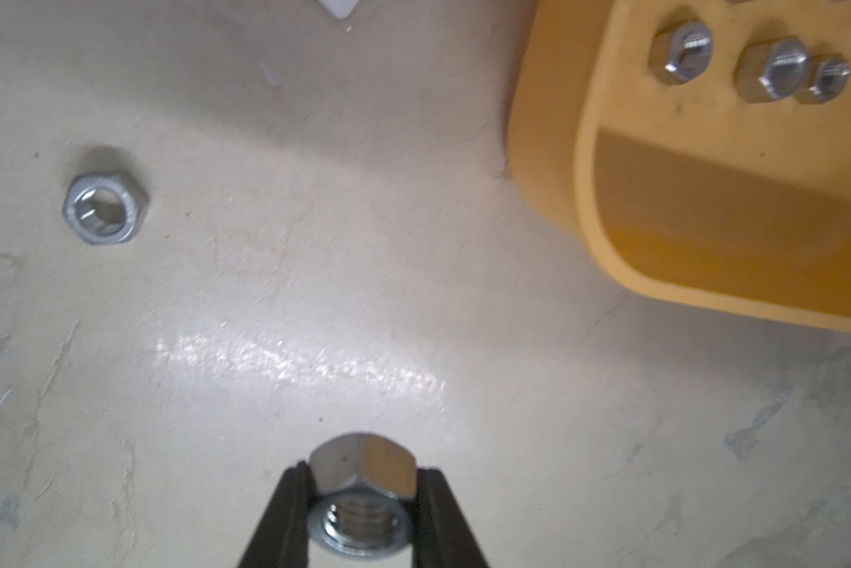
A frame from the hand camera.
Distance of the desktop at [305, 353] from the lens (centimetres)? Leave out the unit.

19.2

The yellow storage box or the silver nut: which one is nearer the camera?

silver nut

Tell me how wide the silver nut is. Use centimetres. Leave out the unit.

1.9

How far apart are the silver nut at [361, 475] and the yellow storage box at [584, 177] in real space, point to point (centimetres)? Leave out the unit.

9.7

